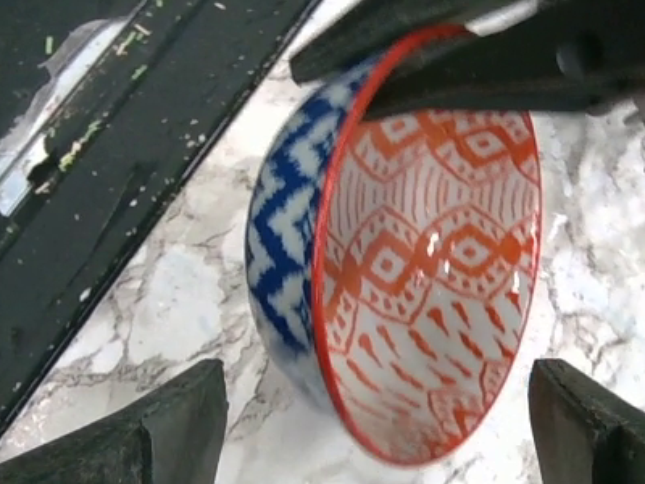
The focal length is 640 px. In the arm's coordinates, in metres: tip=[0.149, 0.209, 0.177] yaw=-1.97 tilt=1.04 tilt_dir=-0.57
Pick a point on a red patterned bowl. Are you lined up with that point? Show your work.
Red patterned bowl: pixel (428, 229)
Going straight down, the gripper lands at: (340, 374)
Offset right in the image ≈ 0.034 m
Offset up in the image ≈ 0.049 m
Image right, in the arm's axes = (cos(yaw), sin(yaw)) = (cos(-1.97), sin(-1.97)) = (-0.389, -0.921)
Image up, in the arm's axes = (-sin(yaw), cos(yaw)) = (0.921, -0.389)
Move = offset right * image right + offset up * image up = 0.034 * (-0.389, -0.921) + 0.049 * (0.921, -0.389) = (0.032, -0.050) m
Goal = tip + move = (0.149, 0.209) + (0.032, -0.050) = (0.181, 0.159) m
Distance to move = sqrt(0.032^2 + (-0.050)^2) = 0.059 m
Lined up (within 0.02 m)? 0.059 >= 0.02, so no
